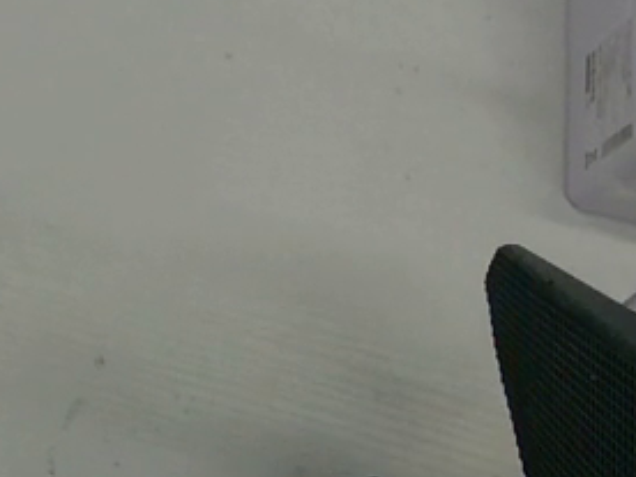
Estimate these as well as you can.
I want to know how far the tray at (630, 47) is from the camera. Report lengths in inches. That's 16.0 in.
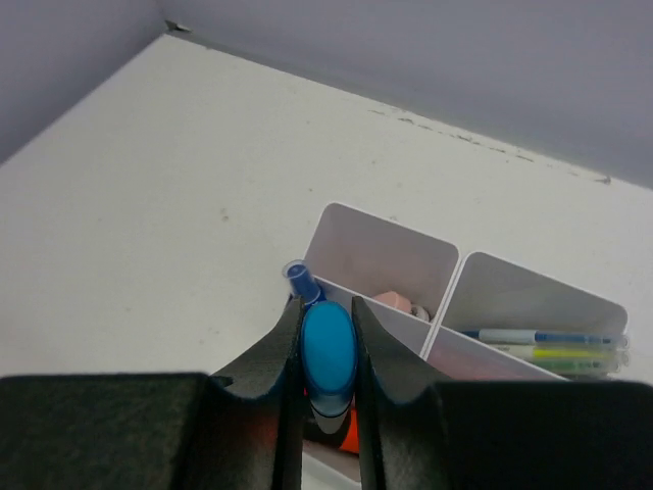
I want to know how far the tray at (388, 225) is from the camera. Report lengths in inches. That's 10.0 in.
